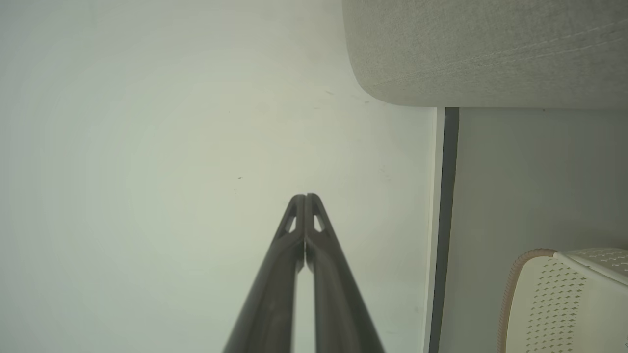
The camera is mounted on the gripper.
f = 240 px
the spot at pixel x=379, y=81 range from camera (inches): 13.3
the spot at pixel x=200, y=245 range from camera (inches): 24.1
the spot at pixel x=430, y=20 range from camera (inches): 7.7
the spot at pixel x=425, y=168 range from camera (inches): 25.1
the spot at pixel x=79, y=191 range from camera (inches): 21.3
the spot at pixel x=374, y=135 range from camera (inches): 23.5
